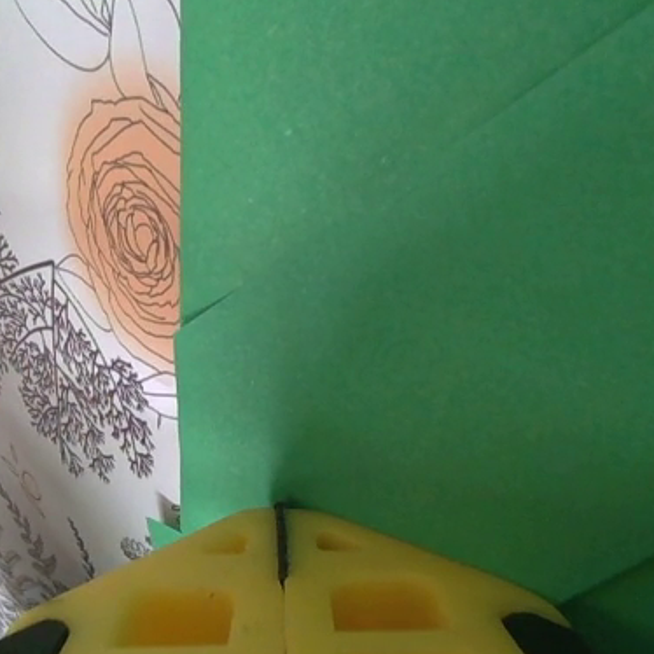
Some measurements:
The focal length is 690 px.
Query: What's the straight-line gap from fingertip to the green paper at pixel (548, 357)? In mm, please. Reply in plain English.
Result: The fingertips are 49 mm from the green paper at pixel (548, 357).
